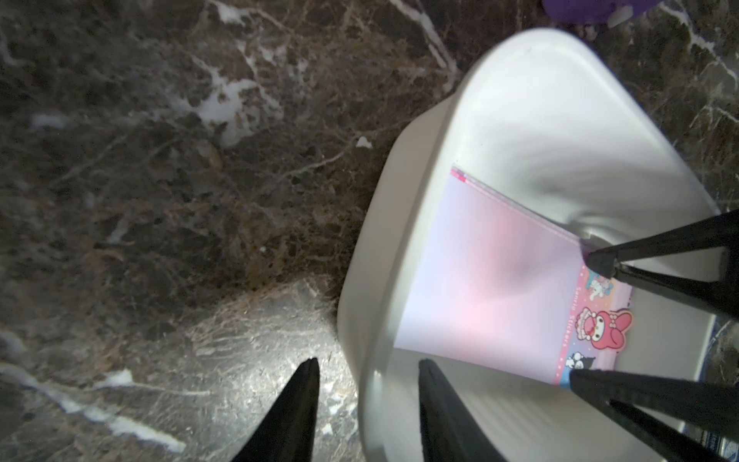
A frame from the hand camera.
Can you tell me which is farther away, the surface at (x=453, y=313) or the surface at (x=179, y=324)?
surface at (x=453, y=313)
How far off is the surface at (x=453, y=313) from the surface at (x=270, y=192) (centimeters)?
12.1
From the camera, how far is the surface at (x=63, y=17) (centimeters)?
8.9
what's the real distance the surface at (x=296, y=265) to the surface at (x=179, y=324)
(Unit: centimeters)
5.4
